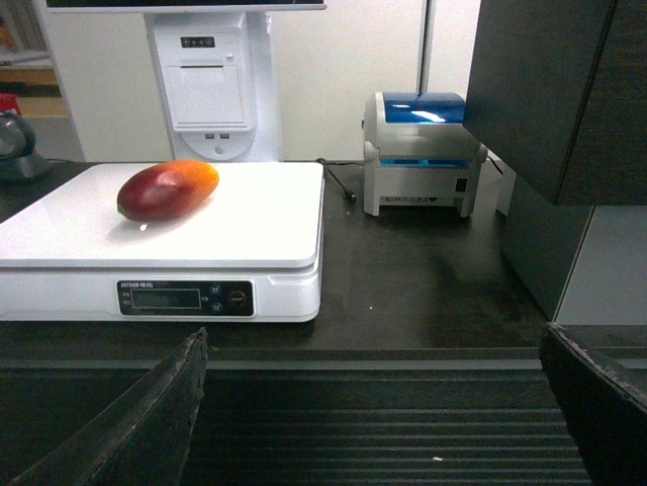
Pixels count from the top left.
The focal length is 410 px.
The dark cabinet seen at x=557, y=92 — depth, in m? Approx. 0.303 meters
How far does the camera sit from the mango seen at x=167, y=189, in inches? Approx. 16.5 inches
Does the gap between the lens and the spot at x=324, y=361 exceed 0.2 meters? Yes
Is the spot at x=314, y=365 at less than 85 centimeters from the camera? Yes
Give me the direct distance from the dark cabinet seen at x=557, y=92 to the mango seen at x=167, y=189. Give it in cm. Approx. 36.2 centimeters
